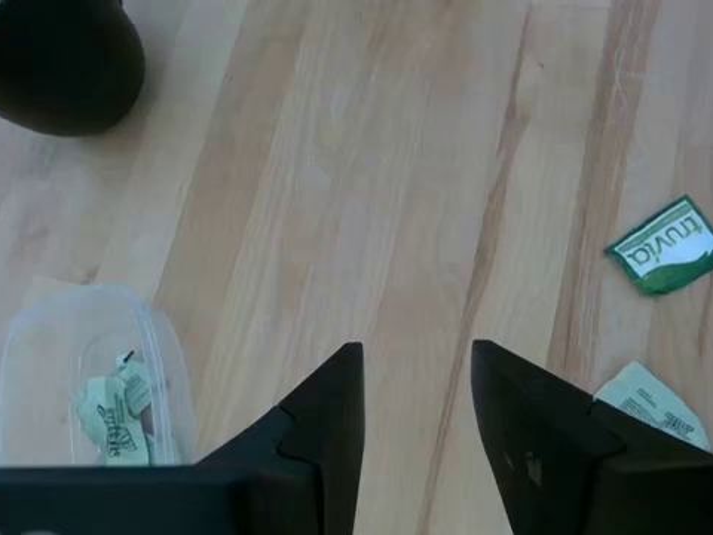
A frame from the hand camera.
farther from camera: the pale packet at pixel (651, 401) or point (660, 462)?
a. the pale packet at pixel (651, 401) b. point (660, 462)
a. the pale packet at pixel (651, 401)
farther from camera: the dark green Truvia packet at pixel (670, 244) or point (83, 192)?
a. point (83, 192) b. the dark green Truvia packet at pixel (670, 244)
a. point (83, 192)
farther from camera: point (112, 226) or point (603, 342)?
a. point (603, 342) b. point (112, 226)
b. point (112, 226)
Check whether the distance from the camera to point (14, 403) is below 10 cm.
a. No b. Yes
a. No
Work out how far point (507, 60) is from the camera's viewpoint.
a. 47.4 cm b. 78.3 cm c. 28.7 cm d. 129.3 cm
c. 28.7 cm
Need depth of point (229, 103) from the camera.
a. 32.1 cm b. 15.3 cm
a. 32.1 cm
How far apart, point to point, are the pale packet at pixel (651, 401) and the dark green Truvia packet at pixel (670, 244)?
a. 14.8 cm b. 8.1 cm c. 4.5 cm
b. 8.1 cm
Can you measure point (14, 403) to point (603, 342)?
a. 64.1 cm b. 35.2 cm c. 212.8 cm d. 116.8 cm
b. 35.2 cm
